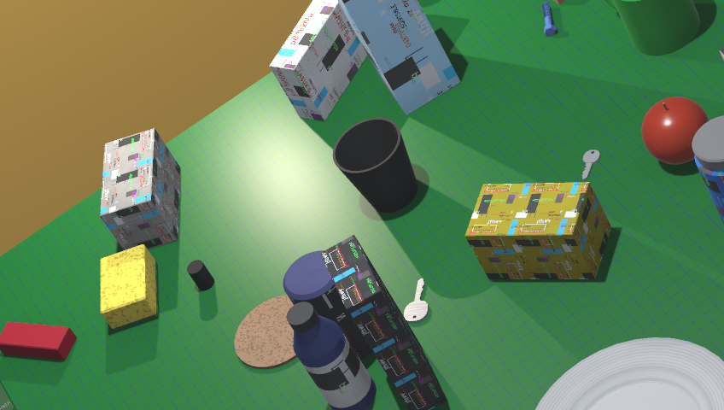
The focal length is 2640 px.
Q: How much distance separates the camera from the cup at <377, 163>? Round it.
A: 3.0 metres
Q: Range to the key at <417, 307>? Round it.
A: 2.8 metres
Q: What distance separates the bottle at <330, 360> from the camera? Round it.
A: 2.7 metres
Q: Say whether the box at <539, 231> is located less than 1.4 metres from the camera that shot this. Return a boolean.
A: false
